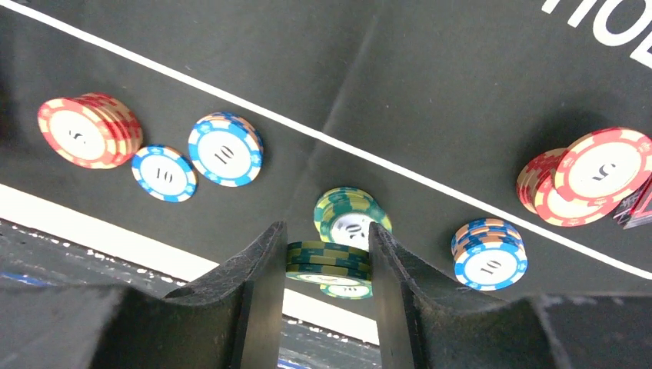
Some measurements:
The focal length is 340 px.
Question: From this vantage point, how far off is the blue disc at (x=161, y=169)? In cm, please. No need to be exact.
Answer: 20

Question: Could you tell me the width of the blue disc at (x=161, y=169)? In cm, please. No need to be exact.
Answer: 4

